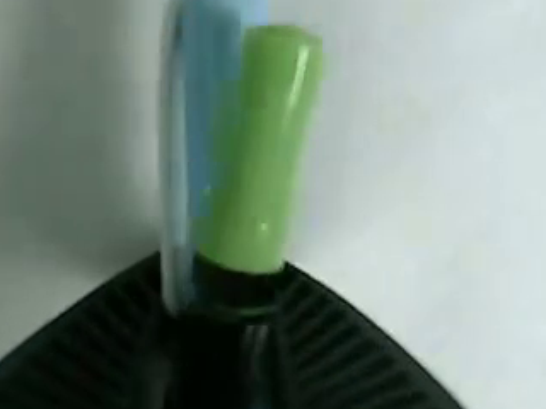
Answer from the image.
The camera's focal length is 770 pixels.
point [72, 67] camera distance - 127 mm
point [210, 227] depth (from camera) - 115 mm
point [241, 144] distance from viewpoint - 109 mm
